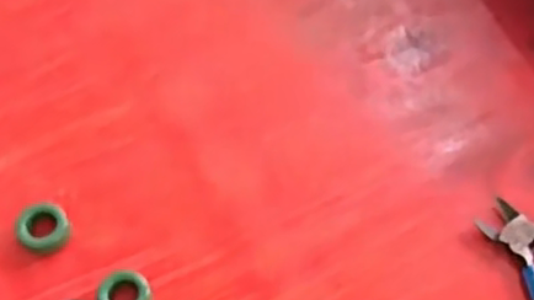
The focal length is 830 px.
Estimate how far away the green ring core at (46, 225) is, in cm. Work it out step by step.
Endpoints: (14, 229), (71, 229)
Real span: about 3.5 cm
Apparent span = 71 - 14 = 57 px
Depth = focal length * real span / apparent span = 830 * 3.5 / 57 = 51.0 cm
